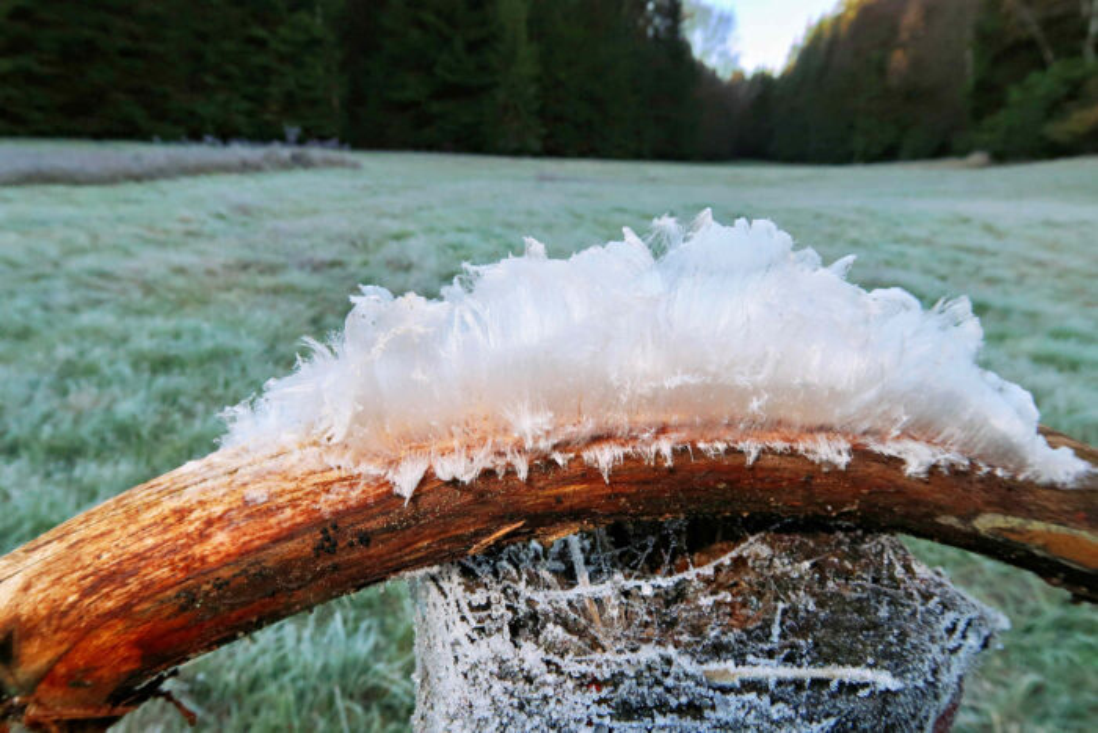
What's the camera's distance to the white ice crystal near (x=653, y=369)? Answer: 4.2 inches
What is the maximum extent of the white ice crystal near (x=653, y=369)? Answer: 5.1 inches
